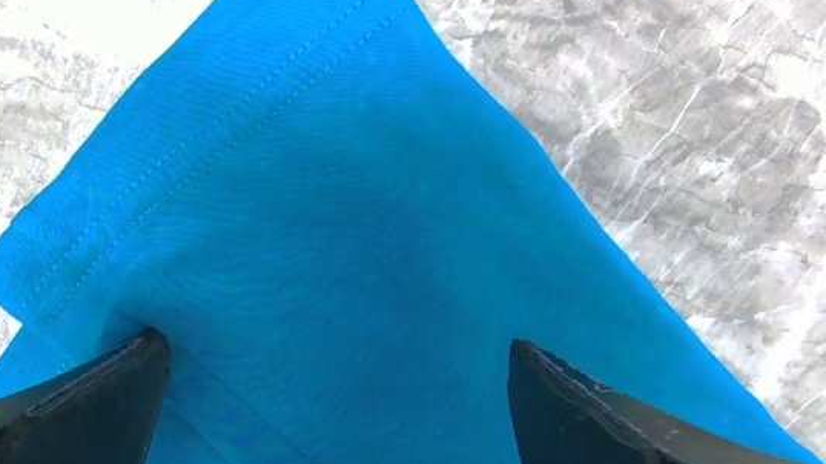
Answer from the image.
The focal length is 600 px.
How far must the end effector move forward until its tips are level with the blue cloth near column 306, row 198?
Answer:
About 2.7 centimetres
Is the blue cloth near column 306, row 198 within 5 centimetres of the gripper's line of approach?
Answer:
Yes
